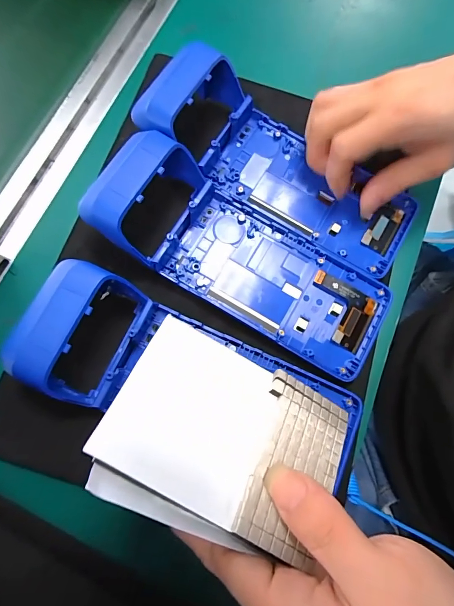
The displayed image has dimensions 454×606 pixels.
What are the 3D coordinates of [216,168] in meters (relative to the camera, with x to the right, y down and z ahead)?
(-0.009, -0.109, 0.284)

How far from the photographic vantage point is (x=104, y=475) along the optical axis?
14.2 centimetres

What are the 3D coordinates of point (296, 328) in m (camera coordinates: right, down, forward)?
(0.051, 0.019, 0.258)

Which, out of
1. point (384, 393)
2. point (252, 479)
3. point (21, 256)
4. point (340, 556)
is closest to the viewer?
point (340, 556)

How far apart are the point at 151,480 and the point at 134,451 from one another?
14 millimetres

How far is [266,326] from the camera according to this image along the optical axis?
258mm

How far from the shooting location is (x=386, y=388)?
1.142 ft

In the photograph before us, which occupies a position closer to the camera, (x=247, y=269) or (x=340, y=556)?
(x=340, y=556)

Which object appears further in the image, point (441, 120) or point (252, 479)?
point (441, 120)

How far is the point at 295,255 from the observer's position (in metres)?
0.270

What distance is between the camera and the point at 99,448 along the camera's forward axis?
0.142 metres

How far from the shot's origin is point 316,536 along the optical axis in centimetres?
14.4

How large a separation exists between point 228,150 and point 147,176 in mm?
90

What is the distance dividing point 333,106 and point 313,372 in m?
0.188

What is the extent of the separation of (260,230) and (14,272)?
0.192m

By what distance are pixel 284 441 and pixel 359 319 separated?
0.405 feet

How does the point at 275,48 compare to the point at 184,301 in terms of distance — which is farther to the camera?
the point at 275,48

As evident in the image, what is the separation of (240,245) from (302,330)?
79mm

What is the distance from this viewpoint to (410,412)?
317 millimetres

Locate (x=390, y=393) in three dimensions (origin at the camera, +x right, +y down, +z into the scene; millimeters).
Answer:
(159, 88, 343)

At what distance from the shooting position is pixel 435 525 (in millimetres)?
276

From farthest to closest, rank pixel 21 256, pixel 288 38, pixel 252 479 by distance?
pixel 288 38 > pixel 21 256 > pixel 252 479

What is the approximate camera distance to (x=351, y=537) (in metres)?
0.139
